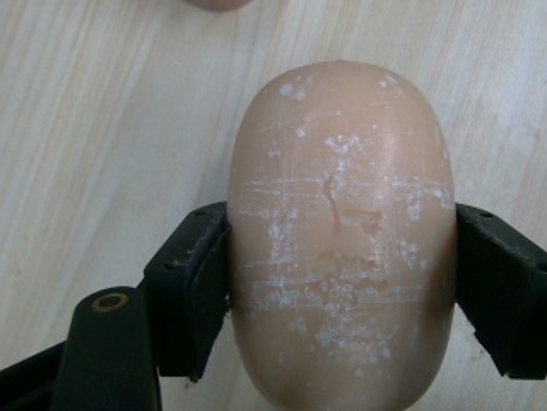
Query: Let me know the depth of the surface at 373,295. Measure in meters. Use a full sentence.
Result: The estimated depth of the surface at 373,295 from the camera is 0.074 m.
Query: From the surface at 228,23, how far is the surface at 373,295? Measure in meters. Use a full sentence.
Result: From the surface at 228,23 to the surface at 373,295 it is 0.126 m.
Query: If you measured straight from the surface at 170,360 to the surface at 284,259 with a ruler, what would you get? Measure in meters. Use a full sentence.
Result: The 3D distance between the surface at 170,360 and the surface at 284,259 comes to 0.029 m.
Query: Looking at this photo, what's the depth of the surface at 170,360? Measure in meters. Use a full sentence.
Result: Judging by eye, the surface at 170,360 is 0.072 m from the camera.
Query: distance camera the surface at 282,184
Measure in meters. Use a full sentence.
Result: The distance between the lens and the surface at 282,184 is 0.078 m.
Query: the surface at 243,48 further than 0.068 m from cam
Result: Yes
